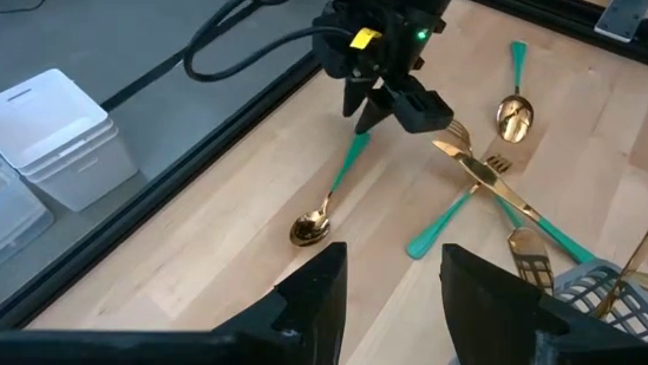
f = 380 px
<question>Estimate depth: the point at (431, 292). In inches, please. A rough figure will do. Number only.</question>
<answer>14</answer>
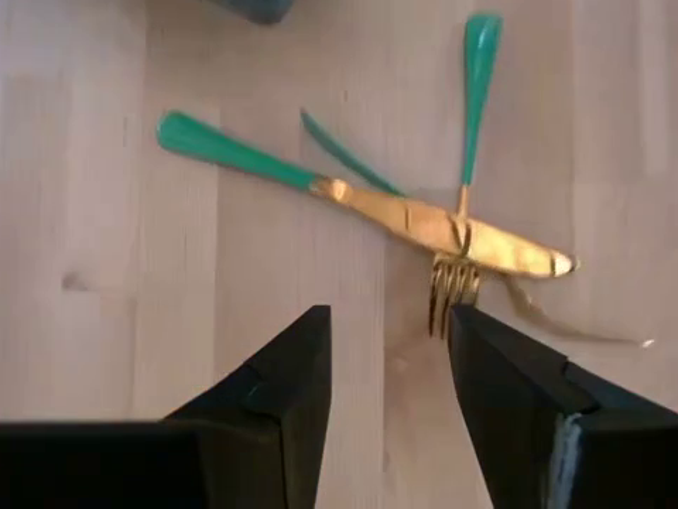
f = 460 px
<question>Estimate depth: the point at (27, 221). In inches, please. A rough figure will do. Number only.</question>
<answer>11</answer>
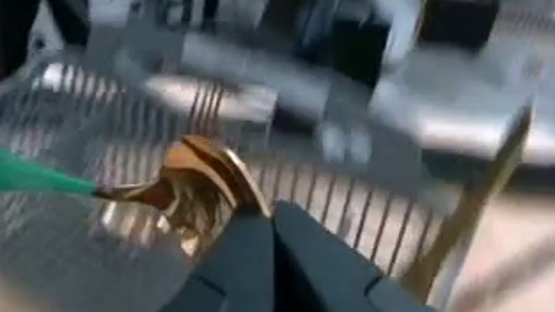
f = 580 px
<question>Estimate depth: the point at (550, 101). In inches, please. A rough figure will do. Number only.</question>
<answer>139</answer>
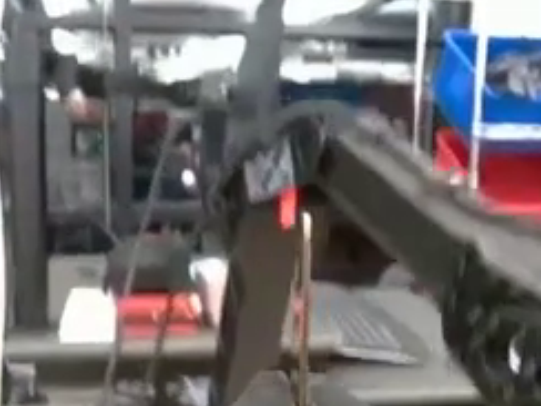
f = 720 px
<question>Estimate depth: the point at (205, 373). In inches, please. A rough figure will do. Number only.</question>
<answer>36</answer>
